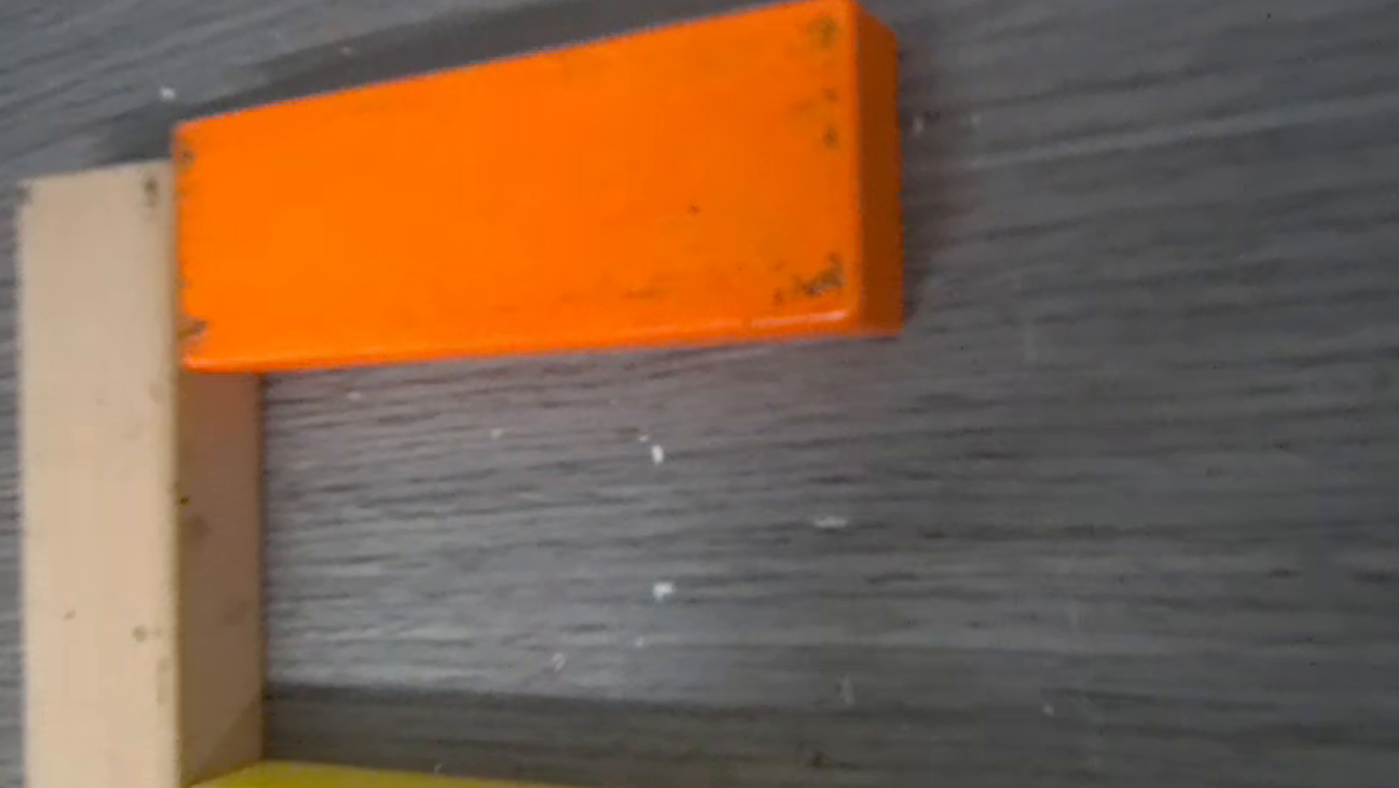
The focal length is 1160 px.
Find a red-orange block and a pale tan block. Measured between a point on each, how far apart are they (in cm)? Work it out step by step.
Red-orange block: pixel (631, 192), depth: about 11.5 cm
Pale tan block: pixel (136, 437), depth: about 14.8 cm
Offset across the image: about 7.1 cm
Depth offset = 14.8 - 11.5 = 3.3 cm
Total distance = sqrt(offset across the image^2 + depth offset^2) = sqrt(7.1^2 + 3.3^2) = 7.8 cm
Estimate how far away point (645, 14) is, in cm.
13.0
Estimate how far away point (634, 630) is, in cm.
13.3
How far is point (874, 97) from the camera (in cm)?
11.0
